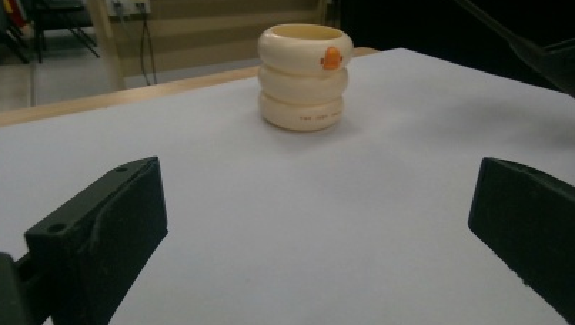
1. Point to the cup, then give the depth in inches. Answer in JSON.
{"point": [306, 76], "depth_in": 12}
